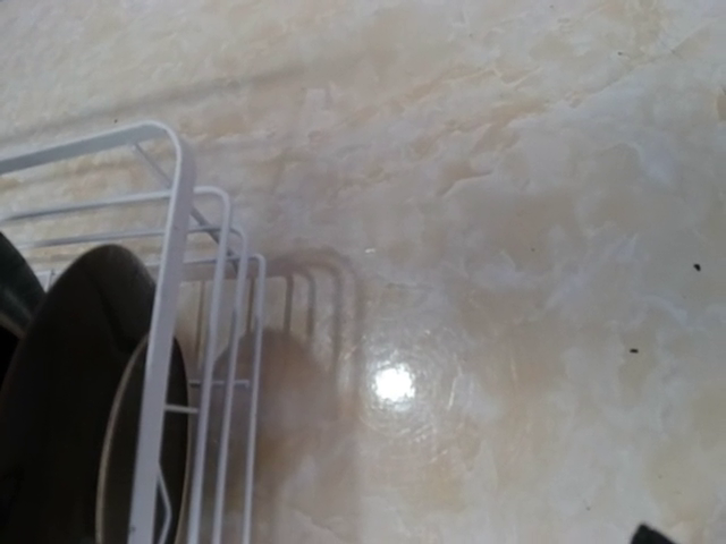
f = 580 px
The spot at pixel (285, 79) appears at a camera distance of 33.2 cm.
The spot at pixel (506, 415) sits 23.9 cm from the camera.
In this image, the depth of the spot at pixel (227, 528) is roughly 26.0 cm.
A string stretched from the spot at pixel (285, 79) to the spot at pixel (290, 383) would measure 17.8 cm.
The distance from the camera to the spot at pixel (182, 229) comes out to 18.2 cm.
